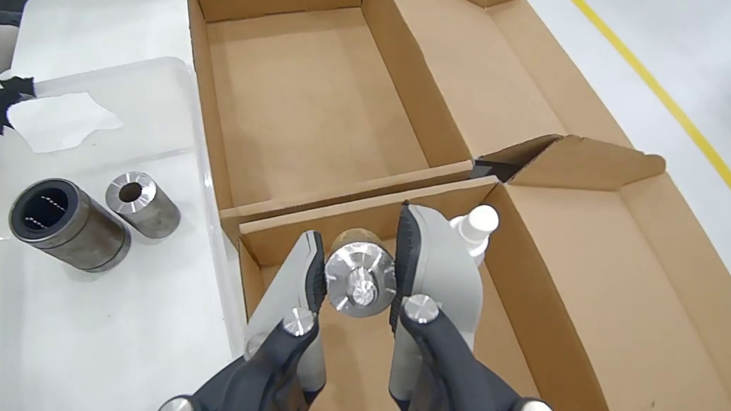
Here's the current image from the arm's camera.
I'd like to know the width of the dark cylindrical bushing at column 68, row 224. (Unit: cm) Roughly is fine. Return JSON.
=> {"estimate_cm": 5}
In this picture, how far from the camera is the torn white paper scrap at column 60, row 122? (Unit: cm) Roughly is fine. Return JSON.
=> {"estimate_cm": 26}
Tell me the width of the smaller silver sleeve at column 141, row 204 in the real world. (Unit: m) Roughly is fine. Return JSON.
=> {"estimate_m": 0.04}
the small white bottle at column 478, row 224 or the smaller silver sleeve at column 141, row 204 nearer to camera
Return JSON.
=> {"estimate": "small white bottle"}
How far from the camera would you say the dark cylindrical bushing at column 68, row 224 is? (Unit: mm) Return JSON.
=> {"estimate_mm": 224}
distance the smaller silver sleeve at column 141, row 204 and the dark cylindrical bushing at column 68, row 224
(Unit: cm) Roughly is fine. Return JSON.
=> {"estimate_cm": 5}
